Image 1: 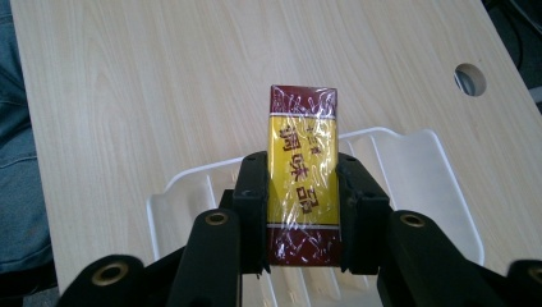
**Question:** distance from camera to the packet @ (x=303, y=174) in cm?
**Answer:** Approximately 9.5 cm

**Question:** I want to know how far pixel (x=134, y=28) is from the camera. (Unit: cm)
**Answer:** Approximately 31.2 cm

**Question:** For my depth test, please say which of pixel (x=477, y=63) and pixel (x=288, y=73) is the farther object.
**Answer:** Pixel (x=477, y=63)

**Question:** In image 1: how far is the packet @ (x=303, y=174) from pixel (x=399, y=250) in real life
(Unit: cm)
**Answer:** Approximately 4.0 cm

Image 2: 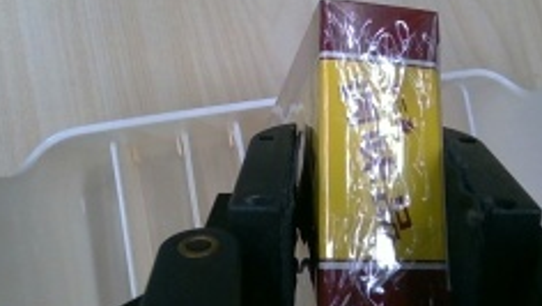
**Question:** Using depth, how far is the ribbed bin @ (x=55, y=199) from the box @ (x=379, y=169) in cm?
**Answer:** Approximately 20.8 cm

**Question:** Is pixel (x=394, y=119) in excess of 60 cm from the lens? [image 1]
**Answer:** Nope

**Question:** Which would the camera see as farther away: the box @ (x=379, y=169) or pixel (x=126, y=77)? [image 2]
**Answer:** Pixel (x=126, y=77)

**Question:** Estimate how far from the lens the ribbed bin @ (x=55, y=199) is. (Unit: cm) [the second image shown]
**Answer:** Approximately 25.3 cm

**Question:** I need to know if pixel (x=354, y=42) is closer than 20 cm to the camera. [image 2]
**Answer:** Yep

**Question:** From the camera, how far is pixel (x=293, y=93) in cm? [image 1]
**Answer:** Approximately 10.9 cm

